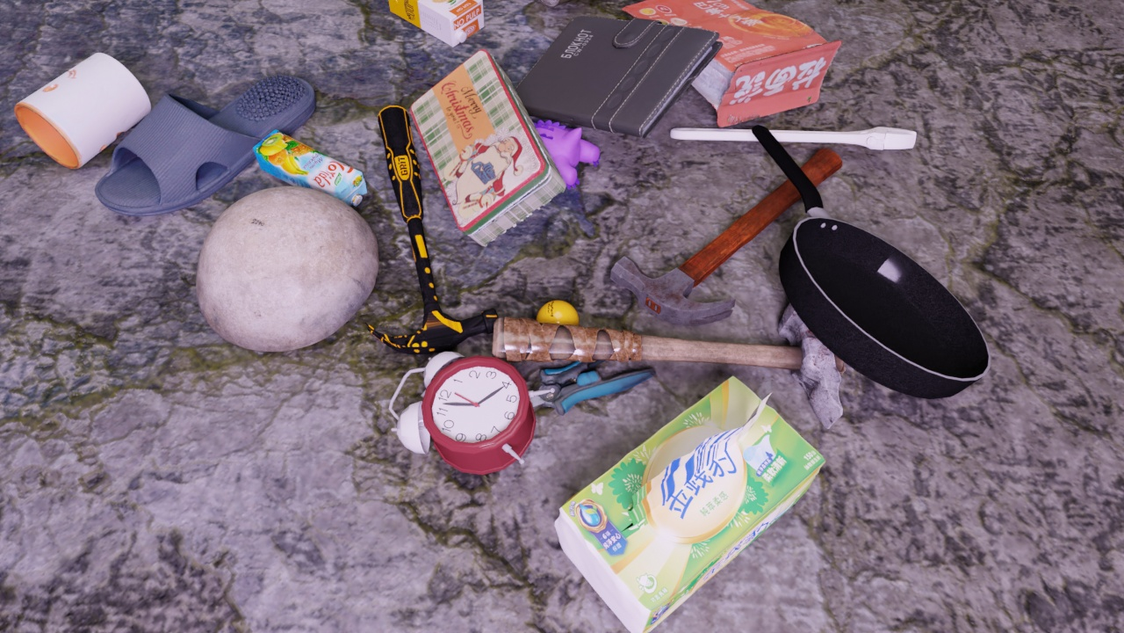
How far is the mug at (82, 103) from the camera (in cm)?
88.0
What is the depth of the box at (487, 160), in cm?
85.2
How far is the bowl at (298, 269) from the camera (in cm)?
75.9
